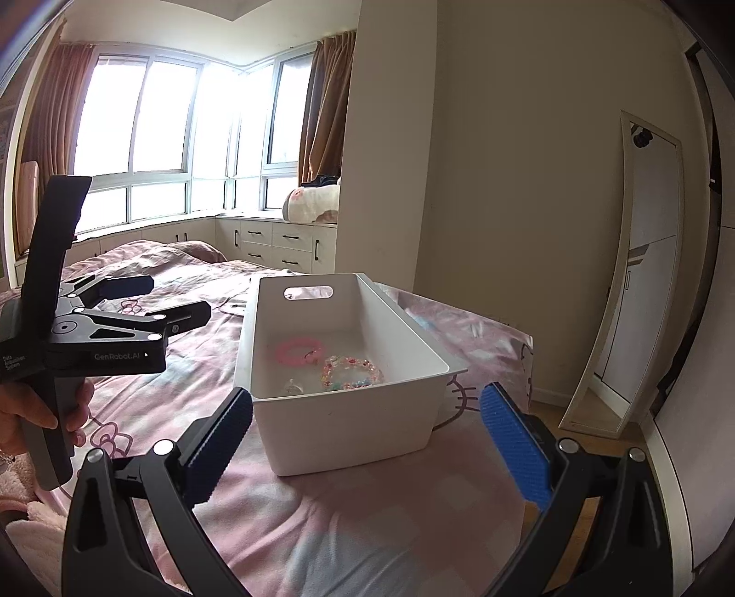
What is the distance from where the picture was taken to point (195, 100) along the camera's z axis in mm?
1874

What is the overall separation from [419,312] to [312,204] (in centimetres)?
127.7

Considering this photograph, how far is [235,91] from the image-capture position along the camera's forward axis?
2260 millimetres

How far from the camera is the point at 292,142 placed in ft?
7.291

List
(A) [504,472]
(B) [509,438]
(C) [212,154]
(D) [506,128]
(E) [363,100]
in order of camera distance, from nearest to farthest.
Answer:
(B) [509,438] → (A) [504,472] → (D) [506,128] → (E) [363,100] → (C) [212,154]

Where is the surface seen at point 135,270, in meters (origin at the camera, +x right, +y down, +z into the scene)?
(-0.683, -0.102, 0.618)

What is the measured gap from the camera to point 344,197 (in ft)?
3.786

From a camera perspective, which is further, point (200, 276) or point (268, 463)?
point (200, 276)

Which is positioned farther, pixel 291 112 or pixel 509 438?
pixel 291 112

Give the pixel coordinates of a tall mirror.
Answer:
[630, 275]

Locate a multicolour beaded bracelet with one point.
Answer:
(352,374)

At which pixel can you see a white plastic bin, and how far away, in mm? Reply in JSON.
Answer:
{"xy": [340, 427], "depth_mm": 200}

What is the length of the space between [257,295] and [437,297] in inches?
37.97

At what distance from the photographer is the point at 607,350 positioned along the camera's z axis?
104.0cm

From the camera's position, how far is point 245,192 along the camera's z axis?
2675 mm

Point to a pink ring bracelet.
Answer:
(297, 351)

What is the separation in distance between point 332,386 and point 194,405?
176 mm

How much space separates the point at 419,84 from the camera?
2.793 feet

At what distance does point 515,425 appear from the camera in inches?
3.16

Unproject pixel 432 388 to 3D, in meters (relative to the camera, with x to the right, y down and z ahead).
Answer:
(0.052, 0.066, 0.214)

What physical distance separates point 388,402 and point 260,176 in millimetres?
2841
